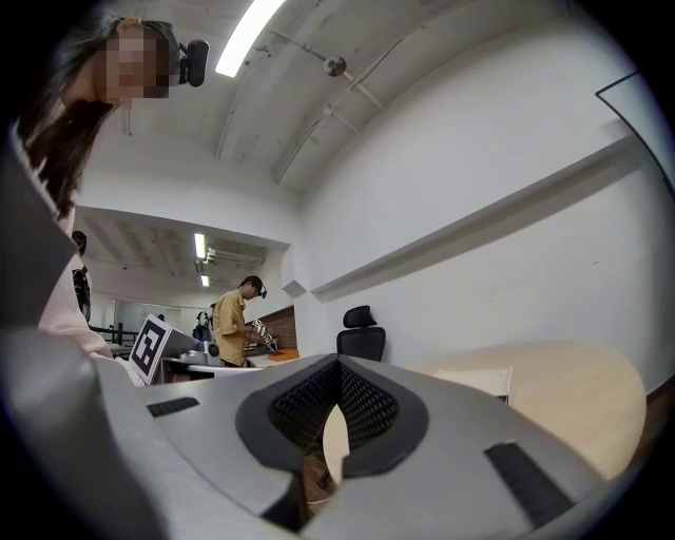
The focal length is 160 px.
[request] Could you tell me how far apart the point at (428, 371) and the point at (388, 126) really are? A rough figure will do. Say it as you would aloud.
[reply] Two hundred centimetres
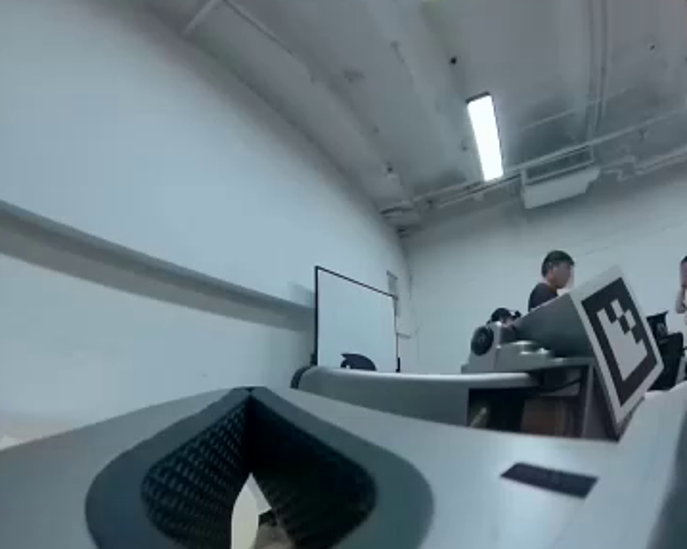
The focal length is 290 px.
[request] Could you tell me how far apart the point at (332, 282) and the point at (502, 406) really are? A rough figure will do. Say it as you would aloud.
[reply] One hundred eighty-eight centimetres
